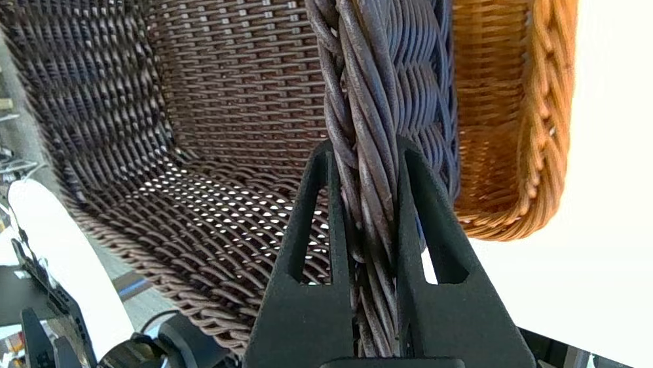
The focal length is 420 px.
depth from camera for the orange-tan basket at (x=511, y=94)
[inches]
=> 8.7 inches
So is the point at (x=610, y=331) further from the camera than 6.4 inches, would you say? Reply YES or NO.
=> YES
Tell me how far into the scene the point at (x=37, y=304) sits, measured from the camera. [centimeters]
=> 103.0 centimeters
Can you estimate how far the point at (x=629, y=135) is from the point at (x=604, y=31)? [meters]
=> 0.060 meters
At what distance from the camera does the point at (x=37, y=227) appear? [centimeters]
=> 102.7 centimeters
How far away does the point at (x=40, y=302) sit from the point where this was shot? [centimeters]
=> 104.2 centimeters
